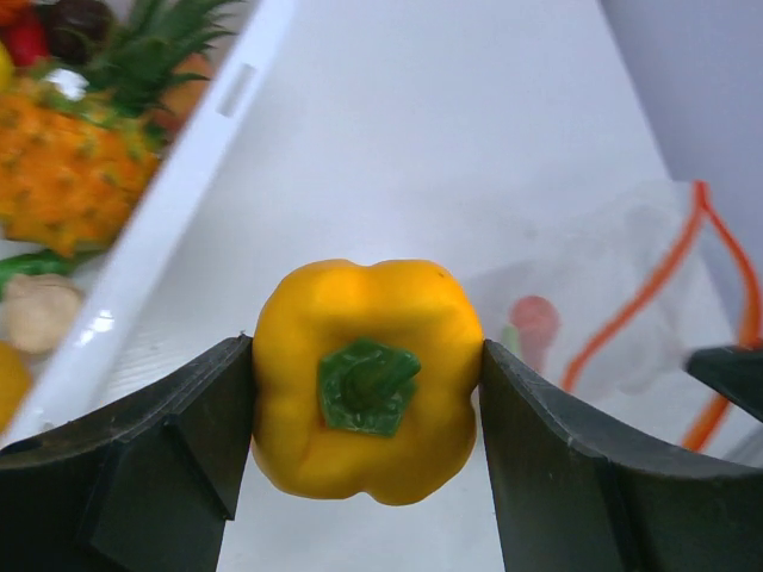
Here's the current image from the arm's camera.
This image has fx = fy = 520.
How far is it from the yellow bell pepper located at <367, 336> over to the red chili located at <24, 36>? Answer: 35.8 centimetres
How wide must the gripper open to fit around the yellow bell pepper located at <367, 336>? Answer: 5.8 centimetres
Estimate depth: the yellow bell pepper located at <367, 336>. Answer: 13.2 centimetres
